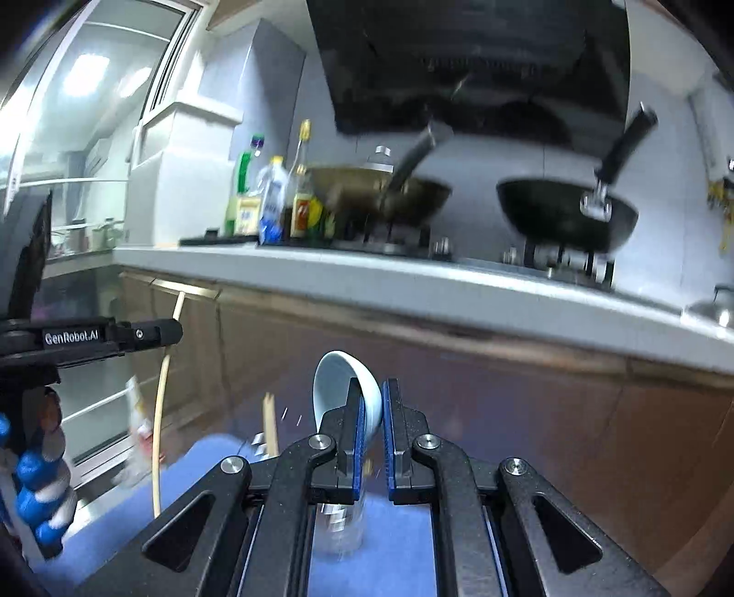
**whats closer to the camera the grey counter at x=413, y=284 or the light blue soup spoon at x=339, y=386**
light blue soup spoon

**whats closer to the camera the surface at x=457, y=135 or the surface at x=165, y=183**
surface at x=165, y=183

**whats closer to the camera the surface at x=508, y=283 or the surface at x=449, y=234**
surface at x=508, y=283

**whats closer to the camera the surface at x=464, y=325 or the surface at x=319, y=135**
surface at x=464, y=325

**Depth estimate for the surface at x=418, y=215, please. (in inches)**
21.0

